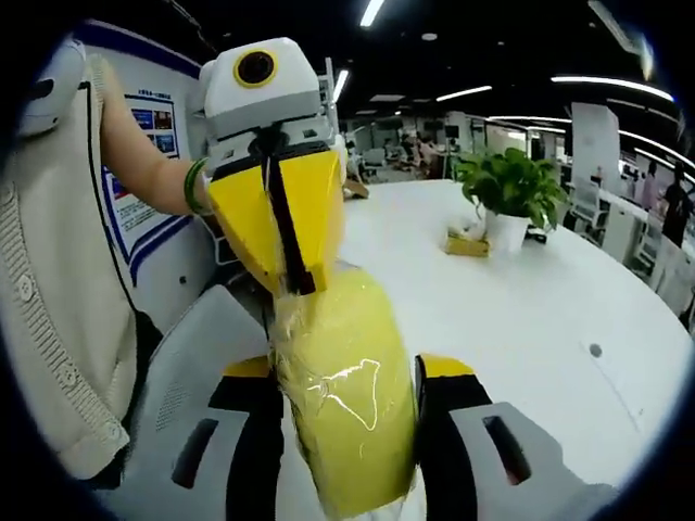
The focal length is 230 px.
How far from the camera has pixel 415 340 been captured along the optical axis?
14.97 inches

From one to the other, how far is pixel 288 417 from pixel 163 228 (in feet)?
6.021

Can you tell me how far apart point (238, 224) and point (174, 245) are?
203.5 cm

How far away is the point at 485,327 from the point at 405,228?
1.749ft

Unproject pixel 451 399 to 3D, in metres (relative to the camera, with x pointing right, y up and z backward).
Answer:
(0.038, -0.053, -0.067)

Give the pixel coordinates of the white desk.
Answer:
[543, 315]

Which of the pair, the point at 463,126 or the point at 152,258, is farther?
the point at 463,126

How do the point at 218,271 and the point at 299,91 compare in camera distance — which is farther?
the point at 218,271

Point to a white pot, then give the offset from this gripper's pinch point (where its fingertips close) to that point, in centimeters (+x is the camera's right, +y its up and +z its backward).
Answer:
(506,232), offset (44.6, 12.6, -42.3)

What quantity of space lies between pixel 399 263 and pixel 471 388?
1.846ft

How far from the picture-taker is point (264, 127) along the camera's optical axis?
12.6cm

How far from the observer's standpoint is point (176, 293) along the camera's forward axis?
147.4 cm

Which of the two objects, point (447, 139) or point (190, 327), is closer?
point (190, 327)

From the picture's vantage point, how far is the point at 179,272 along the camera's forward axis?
1562mm

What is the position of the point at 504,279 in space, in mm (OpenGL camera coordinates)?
(398, -58, -488)

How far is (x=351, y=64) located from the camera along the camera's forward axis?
10.163 ft

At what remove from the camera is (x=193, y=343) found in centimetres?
24.9

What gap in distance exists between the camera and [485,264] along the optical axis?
0.561 meters

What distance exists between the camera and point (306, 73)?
112mm
